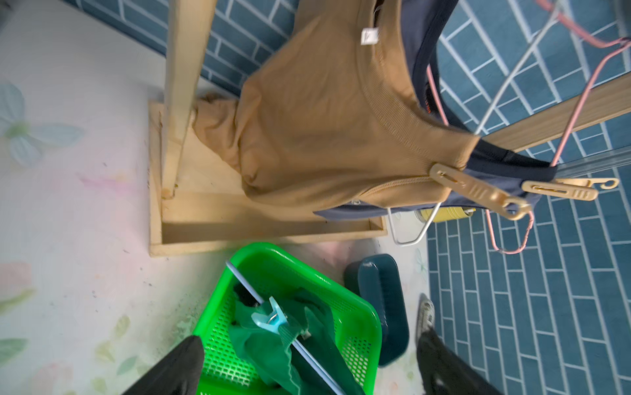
Toward the pale teal clothespin at (271, 316): does the tan clothespin at (478, 190) go closer to the camera or farther from the camera?
farther
Assuming the small white sewn tag at (369, 36) does not move, does the gripper need to slide leftward to line up with it? Answer yes or no.
No.
moving the gripper right: does that increase its distance from the pale teal clothespin at (271, 316)? Answer yes or no.
Yes.
Measured from the camera's view, what's the offset of the small white sewn tag at (369, 36) from the tan clothespin at (478, 190) in left/right, up/down and forward/back? I need it in cm.
left: 7.2, up: 15.2 and forward: 5.2
